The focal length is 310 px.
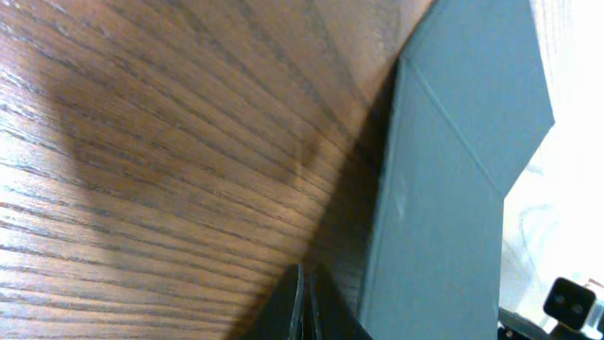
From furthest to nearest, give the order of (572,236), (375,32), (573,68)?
1. (572,236)
2. (573,68)
3. (375,32)

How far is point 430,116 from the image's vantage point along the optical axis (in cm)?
14.3

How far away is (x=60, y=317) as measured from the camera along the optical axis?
0.299ft

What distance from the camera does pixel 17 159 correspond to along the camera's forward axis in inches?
2.79

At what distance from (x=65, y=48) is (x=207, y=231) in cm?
6.6

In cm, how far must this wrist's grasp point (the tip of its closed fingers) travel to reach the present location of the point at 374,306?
3.0

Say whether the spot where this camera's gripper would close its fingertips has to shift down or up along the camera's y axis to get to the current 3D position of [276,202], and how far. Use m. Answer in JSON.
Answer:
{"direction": "up", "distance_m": 0.021}

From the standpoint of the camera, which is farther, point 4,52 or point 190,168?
point 190,168

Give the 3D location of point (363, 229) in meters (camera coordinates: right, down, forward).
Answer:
(0.032, 0.032, 0.164)

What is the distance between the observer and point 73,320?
0.307 ft

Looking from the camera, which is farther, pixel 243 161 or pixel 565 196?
pixel 565 196

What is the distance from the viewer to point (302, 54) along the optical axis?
102 millimetres

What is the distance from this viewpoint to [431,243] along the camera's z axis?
14.3 centimetres

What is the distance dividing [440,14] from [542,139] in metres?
0.191

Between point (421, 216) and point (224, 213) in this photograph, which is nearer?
point (224, 213)

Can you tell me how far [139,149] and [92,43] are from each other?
0.028 metres

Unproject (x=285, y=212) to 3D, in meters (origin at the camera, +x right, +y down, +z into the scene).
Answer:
(-0.008, 0.017, 0.126)

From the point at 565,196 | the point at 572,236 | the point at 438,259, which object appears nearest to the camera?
the point at 438,259

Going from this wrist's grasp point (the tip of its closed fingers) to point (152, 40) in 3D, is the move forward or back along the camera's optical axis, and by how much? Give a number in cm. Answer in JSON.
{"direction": "back", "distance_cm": 1.9}

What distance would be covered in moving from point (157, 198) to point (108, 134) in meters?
0.024

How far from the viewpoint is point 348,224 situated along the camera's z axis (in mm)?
154

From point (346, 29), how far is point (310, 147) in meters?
0.044

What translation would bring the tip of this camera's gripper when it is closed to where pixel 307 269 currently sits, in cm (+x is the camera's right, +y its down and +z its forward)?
(0.2, 1.5, 5.4)

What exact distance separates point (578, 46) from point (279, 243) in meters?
0.265

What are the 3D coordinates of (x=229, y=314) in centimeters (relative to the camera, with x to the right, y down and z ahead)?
(-3.2, 6.2, 13.2)

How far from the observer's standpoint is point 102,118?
77mm

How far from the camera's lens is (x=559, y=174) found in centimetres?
33.3
